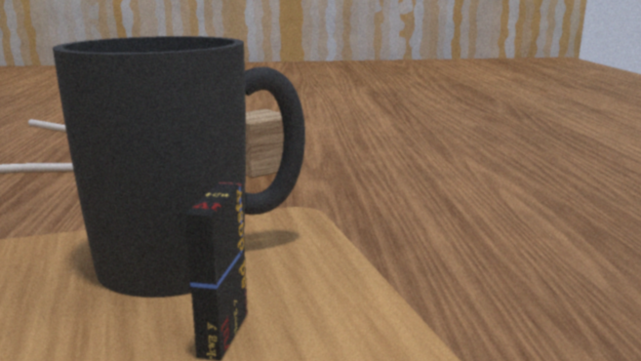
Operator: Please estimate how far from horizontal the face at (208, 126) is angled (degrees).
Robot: Around 88 deg
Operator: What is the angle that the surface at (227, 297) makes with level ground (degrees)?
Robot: Around 90 deg
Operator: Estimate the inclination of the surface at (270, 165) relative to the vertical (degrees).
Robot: Around 0 deg
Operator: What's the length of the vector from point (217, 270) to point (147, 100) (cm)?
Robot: Around 6.6 cm
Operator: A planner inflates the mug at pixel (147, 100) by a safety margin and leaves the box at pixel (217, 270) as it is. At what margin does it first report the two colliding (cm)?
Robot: Around 1.8 cm
